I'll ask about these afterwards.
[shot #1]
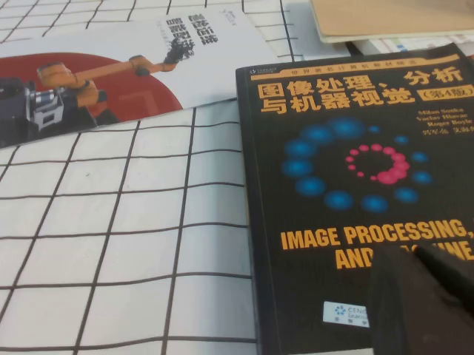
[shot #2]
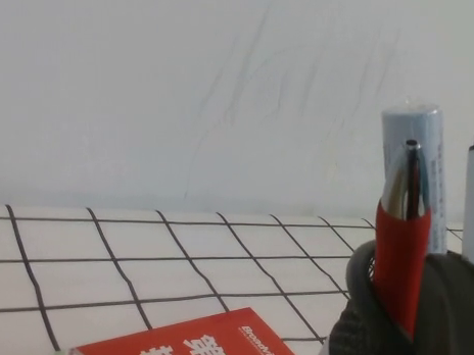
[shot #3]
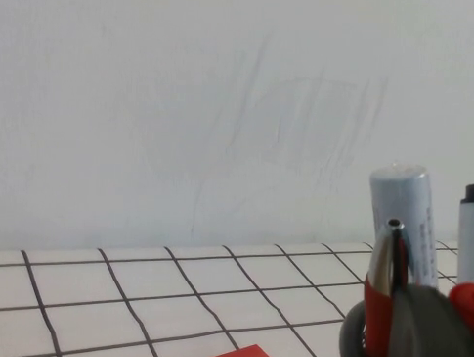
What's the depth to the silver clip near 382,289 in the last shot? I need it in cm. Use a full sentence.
Along the camera's viewing axis, the silver clip near 382,289 in the last shot is 12.9 cm out.
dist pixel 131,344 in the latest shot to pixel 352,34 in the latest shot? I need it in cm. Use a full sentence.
In the real scene, pixel 131,344 in the latest shot and pixel 352,34 in the latest shot are separated by 25.2 cm, point to point.
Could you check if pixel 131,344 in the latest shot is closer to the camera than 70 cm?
yes
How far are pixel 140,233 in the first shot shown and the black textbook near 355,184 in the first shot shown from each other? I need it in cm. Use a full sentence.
In the real scene, pixel 140,233 in the first shot shown and the black textbook near 355,184 in the first shot shown are separated by 14.0 cm, point to point.
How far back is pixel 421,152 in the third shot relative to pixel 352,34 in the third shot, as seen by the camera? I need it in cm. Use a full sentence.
The additional distance from the camera to pixel 421,152 in the third shot, beyond pixel 352,34 in the third shot, is 8.5 cm.
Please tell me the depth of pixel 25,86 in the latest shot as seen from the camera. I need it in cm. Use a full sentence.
The distance between the camera and pixel 25,86 in the latest shot comes out to 32.7 cm.
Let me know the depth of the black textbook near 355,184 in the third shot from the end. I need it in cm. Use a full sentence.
The black textbook near 355,184 in the third shot from the end lies at roughly 26.8 cm from the camera.
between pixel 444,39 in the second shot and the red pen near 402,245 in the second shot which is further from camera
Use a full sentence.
Measured from the camera, the farther of pixel 444,39 in the second shot and the red pen near 402,245 in the second shot is pixel 444,39 in the second shot.
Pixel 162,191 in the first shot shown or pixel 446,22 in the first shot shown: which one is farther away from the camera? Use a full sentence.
Out of pixel 162,191 in the first shot shown and pixel 446,22 in the first shot shown, the one further from the camera is pixel 446,22 in the first shot shown.
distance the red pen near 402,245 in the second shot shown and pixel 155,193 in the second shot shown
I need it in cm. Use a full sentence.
From the red pen near 402,245 in the second shot shown to pixel 155,193 in the second shot shown it is 29.5 cm.
